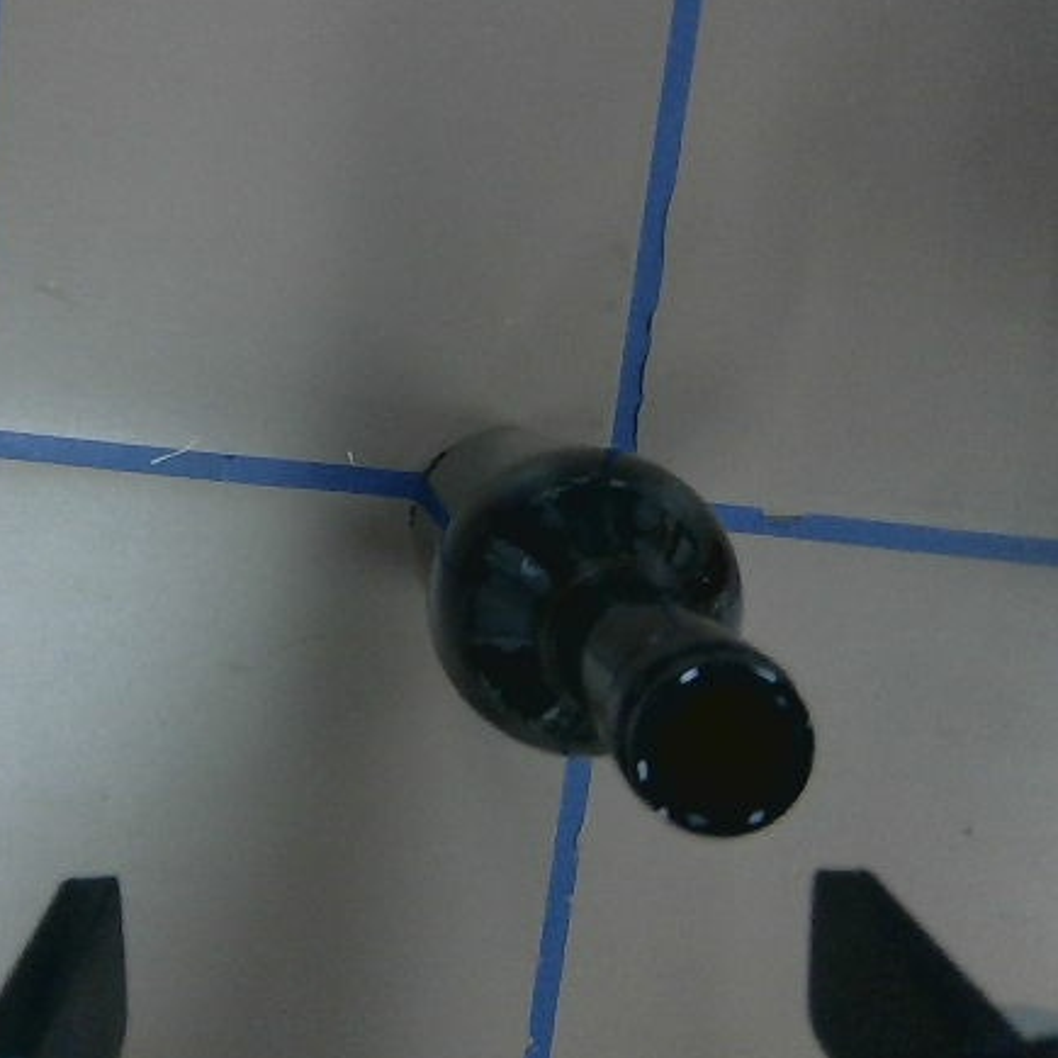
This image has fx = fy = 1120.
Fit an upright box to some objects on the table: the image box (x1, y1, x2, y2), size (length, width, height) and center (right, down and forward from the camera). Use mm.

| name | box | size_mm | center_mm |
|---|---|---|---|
| dark glass bottle | [413, 428, 815, 837] | [68, 58, 250] | [4, 7, 291] |

